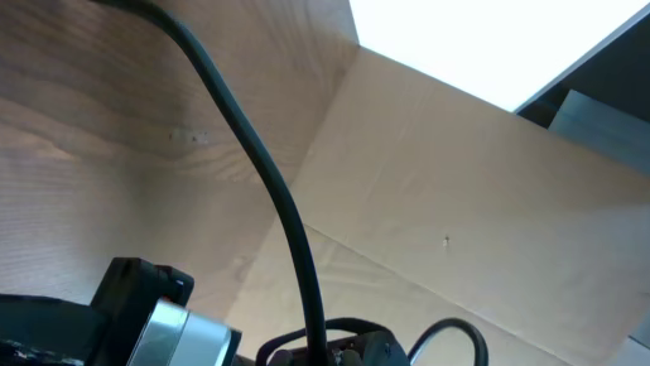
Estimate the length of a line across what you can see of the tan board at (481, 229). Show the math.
Actual size ≈ 40.7 cm
Endpoints: (447, 299), (534, 125)
Size in the image = √((534 − 447)² + (299 − 125)²) = 195 px
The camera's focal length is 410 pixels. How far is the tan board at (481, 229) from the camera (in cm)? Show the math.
Distance = focal length × actual size / size in the image = 410 × 40.7 / 195 = 85.6 cm
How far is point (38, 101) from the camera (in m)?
0.260
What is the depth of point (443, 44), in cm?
70.6
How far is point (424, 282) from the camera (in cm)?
90.4
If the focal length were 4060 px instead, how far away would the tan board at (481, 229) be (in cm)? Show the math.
Distance = focal length × actual size / size in the image = 4060 × 40.7 / 195 = 847.4 cm
